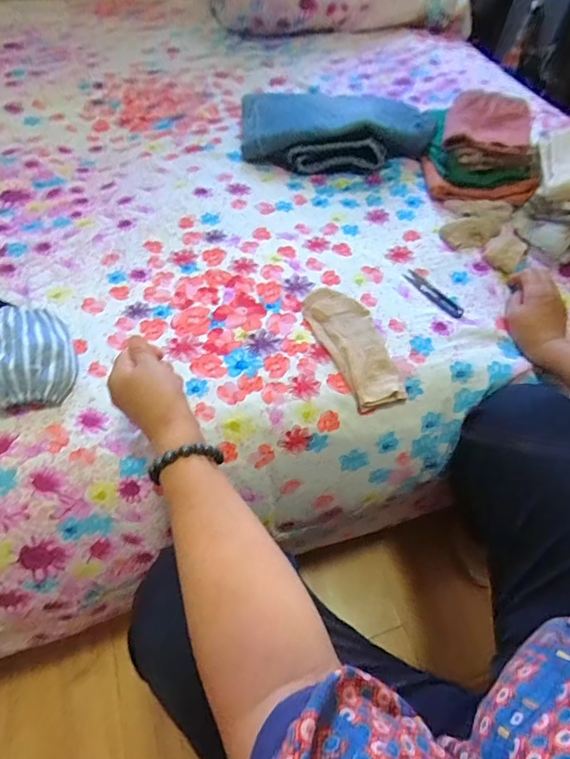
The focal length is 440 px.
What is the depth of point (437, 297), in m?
0.621
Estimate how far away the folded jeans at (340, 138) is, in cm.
78.6
